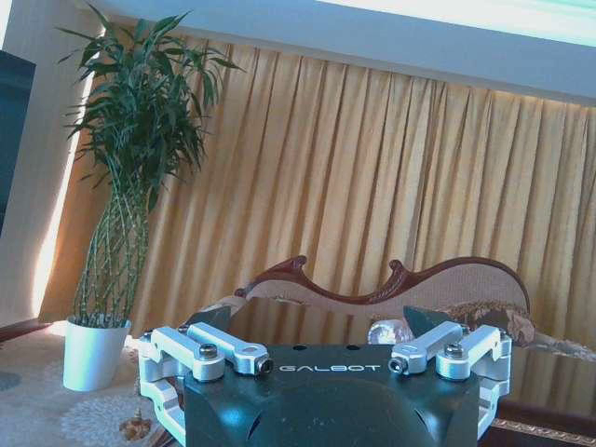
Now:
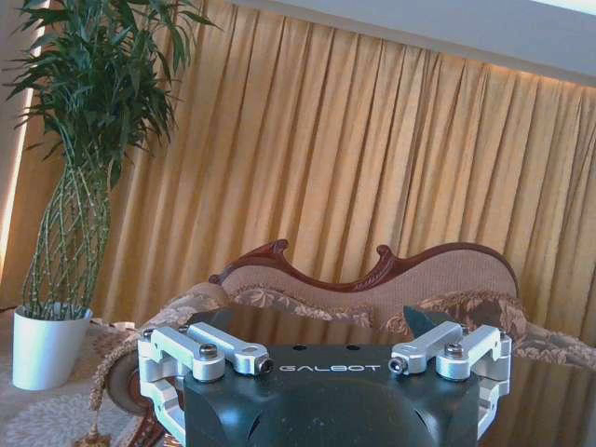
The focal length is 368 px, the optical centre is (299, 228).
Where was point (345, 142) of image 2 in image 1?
[359, 166]
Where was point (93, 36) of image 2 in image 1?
[138, 83]
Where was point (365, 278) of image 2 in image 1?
[379, 291]
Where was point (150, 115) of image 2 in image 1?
[183, 147]
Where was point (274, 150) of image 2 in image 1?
[293, 175]
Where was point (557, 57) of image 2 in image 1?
[555, 82]
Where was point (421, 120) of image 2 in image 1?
[430, 144]
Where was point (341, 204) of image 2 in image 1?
[356, 223]
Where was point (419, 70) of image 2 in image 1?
[427, 98]
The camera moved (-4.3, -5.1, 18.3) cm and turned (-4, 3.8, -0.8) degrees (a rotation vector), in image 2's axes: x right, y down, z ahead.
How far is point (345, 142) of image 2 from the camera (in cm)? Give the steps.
Match in image 1: (359, 166)
Lens distortion: small
With the camera's turn undone = (359, 166) rotated by (4, -3.8, 0.8) degrees = (336, 141)
Shift in x = 336 - 345 = -9 px, too small to triangulate
Estimated depth ~ 250.7 cm
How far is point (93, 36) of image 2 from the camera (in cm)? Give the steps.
Match in image 1: (138, 83)
Lens distortion: small
With the camera's turn undone = (138, 83) rotated by (4, -3.8, 0.8) degrees = (105, 44)
Shift in x = 105 - 93 = 12 px
Pixels from centre = 105 - 299 = -194 px
Depth = (focal length * move right - pixels from centre * move ahead) / shift = (368 * (-4.3) - (-194) * 18.3) / 12 = (-1582.4 - (-3550.2)) / 12 = 1967.8 / 12 = 164.0 cm
